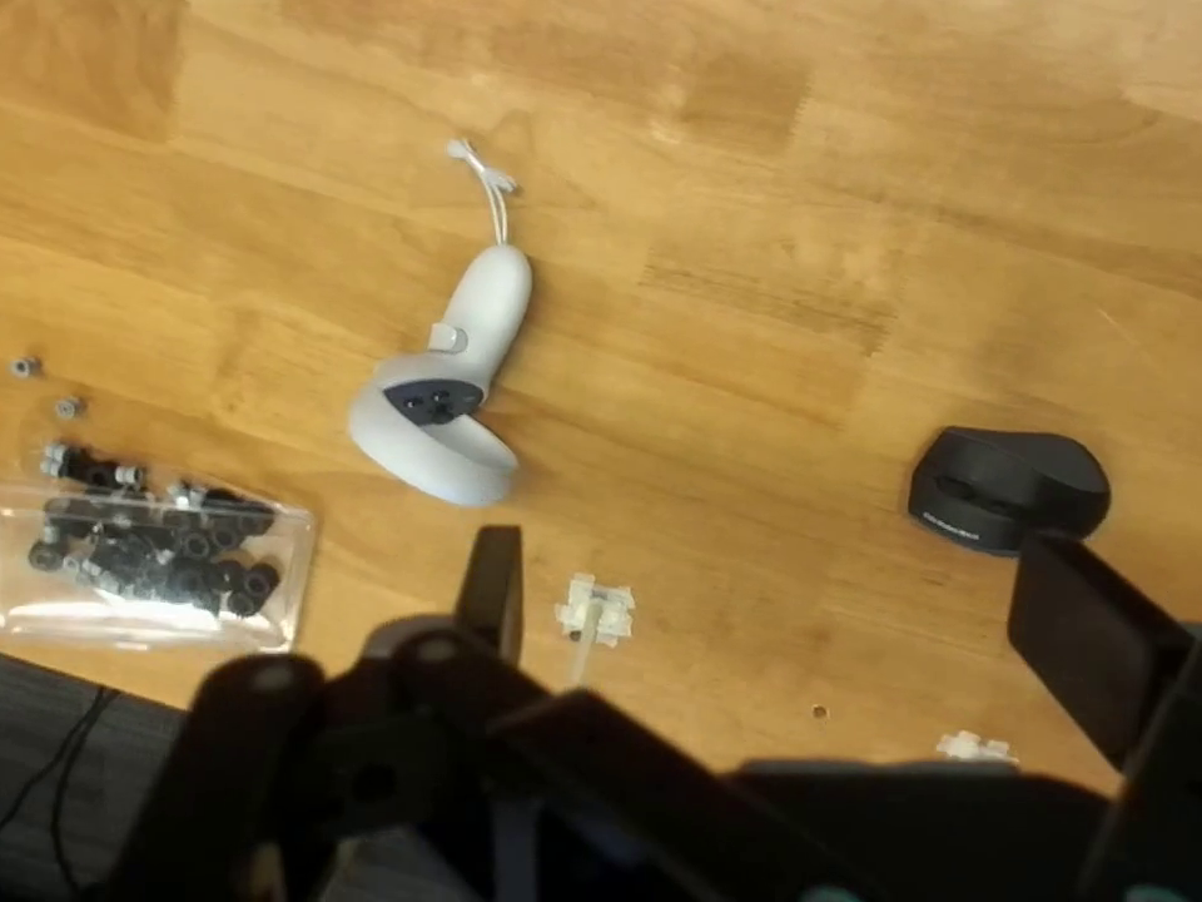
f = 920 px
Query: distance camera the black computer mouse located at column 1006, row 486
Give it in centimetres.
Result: 48 centimetres
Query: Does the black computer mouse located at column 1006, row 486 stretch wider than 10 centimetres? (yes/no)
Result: no
